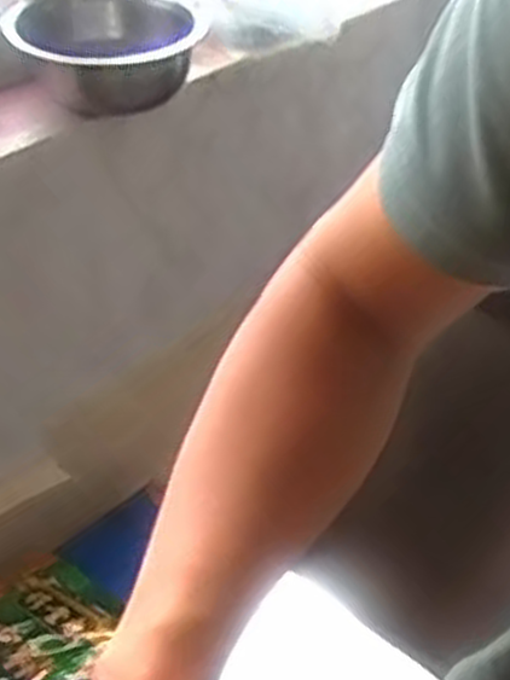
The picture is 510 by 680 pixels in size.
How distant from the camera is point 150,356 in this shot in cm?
111.6

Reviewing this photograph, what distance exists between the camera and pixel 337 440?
1.446ft

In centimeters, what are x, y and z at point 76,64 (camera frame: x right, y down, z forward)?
(-16.0, -25.0, 96.0)

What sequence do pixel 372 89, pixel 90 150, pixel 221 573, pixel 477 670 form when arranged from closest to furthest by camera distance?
pixel 221 573 < pixel 477 670 < pixel 90 150 < pixel 372 89

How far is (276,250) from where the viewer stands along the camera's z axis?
3.950 feet

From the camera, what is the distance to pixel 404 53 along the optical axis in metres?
1.272

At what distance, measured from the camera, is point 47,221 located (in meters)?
0.958

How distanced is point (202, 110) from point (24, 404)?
1.173ft

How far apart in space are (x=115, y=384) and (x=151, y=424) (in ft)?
0.229

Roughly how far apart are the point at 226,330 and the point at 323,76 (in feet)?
1.041

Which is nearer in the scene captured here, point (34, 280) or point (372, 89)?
point (34, 280)

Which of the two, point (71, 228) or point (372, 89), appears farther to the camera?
point (372, 89)

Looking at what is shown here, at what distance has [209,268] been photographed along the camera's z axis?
113.5cm

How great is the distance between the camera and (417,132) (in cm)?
37.9

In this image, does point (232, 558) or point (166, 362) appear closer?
point (232, 558)

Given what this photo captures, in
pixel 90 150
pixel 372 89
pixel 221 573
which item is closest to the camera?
pixel 221 573

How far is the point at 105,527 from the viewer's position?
3.656 ft

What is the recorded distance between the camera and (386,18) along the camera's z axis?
4.063 feet

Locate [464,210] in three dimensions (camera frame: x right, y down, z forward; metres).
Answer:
(0.079, -0.048, 0.368)

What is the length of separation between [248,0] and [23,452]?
529 mm

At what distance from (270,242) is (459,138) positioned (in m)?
0.835

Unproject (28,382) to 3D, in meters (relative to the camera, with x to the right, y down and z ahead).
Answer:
(-0.228, 0.046, 1.023)

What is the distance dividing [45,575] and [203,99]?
0.531 metres
